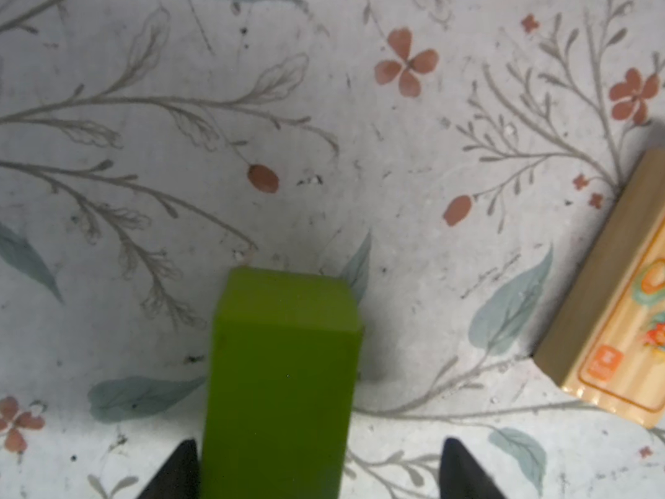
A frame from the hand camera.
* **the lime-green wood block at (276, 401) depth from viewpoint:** 0.084 metres.
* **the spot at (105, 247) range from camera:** 0.101 metres.
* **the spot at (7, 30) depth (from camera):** 0.087 metres.
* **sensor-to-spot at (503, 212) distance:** 0.109 metres.
